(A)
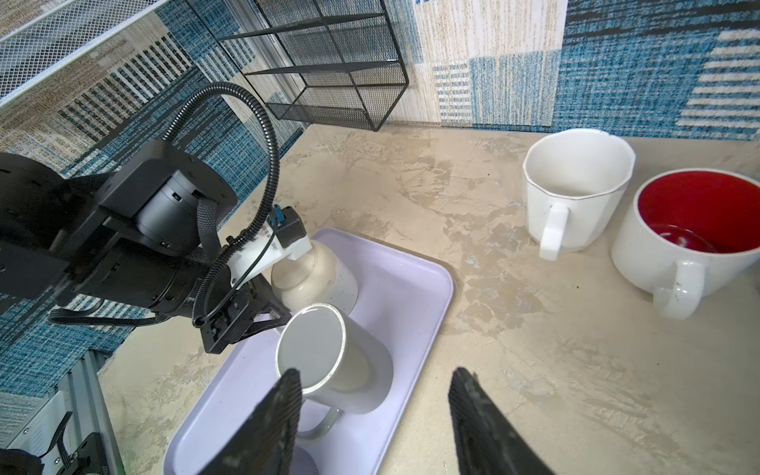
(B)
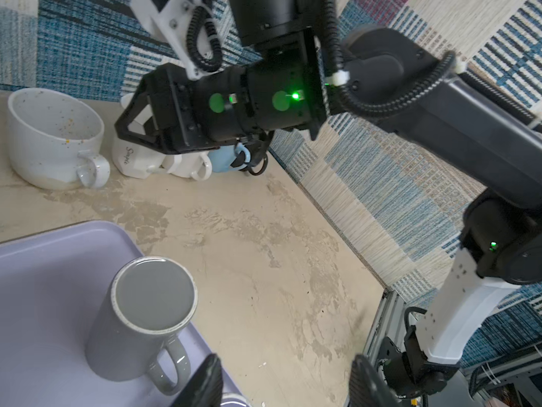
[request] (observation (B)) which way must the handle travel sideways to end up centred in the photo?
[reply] Right
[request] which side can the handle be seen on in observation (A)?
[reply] Right
